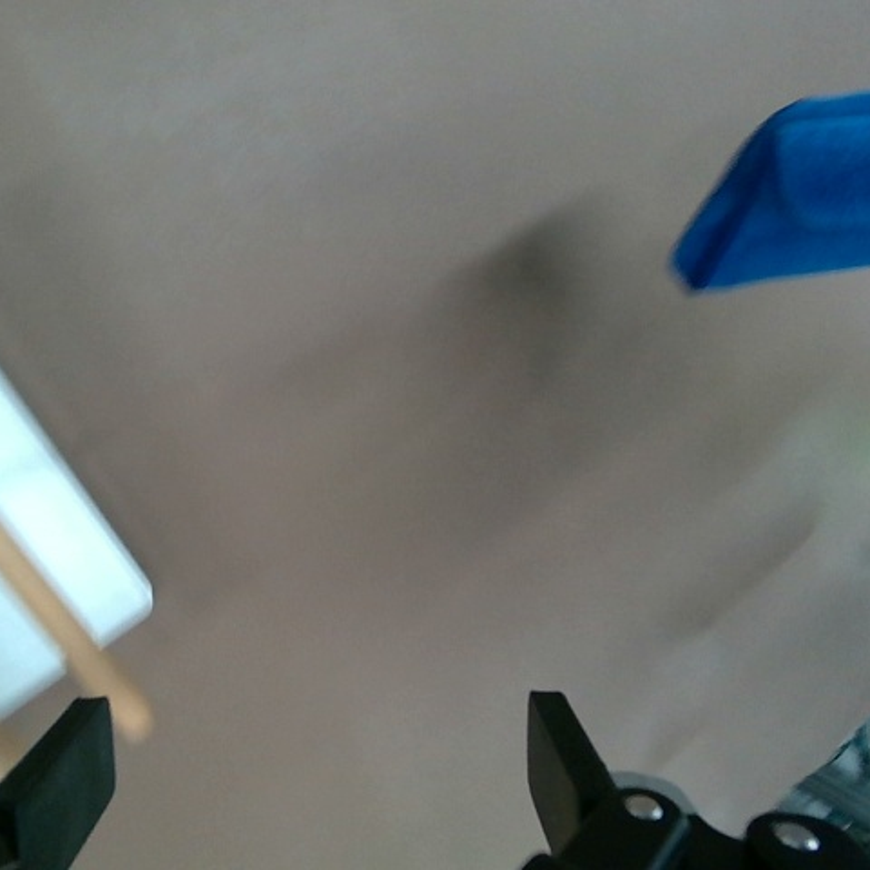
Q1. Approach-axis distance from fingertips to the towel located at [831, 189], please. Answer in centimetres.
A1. Something like 21.0 cm.

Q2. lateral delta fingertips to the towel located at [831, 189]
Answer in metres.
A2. For the towel located at [831, 189]: 0.248 m to the right.

